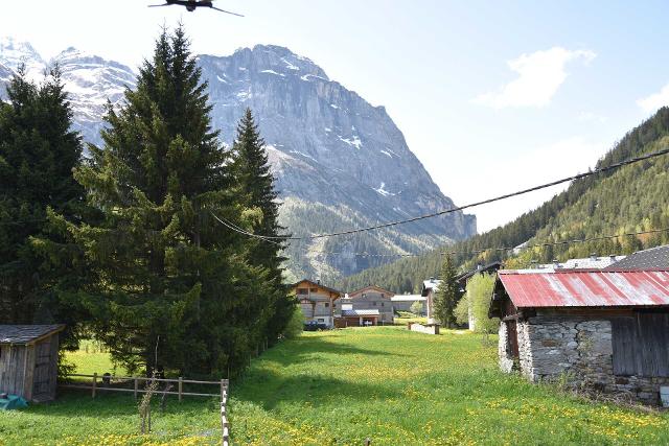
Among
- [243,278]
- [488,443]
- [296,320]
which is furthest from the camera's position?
[296,320]

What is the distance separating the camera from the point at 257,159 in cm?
4062

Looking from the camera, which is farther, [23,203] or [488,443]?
[23,203]

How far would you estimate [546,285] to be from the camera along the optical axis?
20781 mm

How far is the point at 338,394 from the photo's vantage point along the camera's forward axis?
1948 cm

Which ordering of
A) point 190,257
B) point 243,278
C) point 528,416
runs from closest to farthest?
point 528,416
point 190,257
point 243,278

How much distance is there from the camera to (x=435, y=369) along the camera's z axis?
27422 mm

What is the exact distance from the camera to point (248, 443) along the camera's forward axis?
1229 cm

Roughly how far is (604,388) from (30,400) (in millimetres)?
22459

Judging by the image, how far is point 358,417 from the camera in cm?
1521

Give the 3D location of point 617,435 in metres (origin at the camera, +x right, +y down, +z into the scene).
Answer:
(7.59, 5.70, 12.89)

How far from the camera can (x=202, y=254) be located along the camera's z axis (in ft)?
67.3

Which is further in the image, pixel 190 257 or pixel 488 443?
pixel 190 257

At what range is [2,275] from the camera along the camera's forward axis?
71.4ft

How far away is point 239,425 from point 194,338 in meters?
7.25

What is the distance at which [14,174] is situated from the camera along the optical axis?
23.4 m

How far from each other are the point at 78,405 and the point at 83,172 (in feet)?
31.1

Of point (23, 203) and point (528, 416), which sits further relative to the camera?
point (23, 203)

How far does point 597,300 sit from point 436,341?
33106 mm

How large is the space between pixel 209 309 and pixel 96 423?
6.71 m

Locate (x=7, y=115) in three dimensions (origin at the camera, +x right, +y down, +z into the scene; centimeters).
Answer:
(-1652, -544, 2428)

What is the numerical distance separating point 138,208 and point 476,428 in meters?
15.6

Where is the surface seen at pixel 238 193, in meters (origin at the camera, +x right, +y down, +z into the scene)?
(-4.60, -1.41, 23.09)
